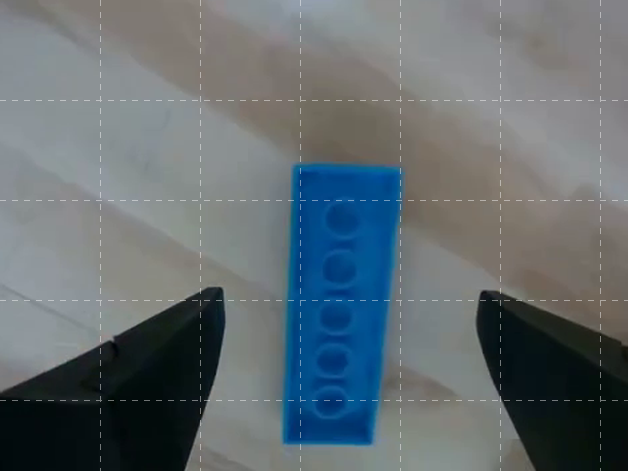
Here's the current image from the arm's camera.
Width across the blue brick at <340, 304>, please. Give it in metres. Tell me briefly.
Roughly 0.033 metres.

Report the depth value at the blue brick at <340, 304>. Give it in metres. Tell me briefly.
Maybe 0.140 metres.

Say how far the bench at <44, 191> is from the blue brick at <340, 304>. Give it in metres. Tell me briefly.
It's about 0.102 metres.

